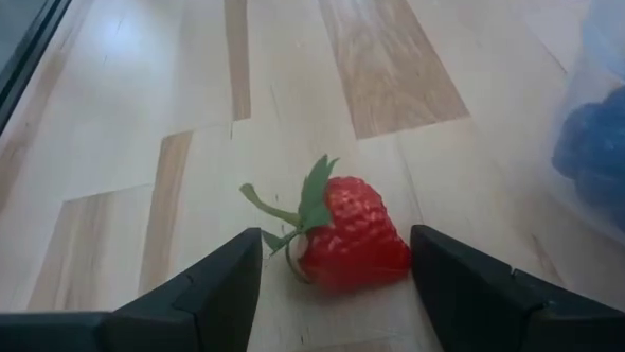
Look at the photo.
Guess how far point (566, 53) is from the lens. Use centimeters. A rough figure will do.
15cm
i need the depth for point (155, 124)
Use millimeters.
166mm
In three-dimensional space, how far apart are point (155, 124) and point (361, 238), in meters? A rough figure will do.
0.12m
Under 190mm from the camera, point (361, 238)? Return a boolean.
true
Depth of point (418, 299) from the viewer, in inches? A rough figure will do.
4in
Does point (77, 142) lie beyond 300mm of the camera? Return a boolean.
false
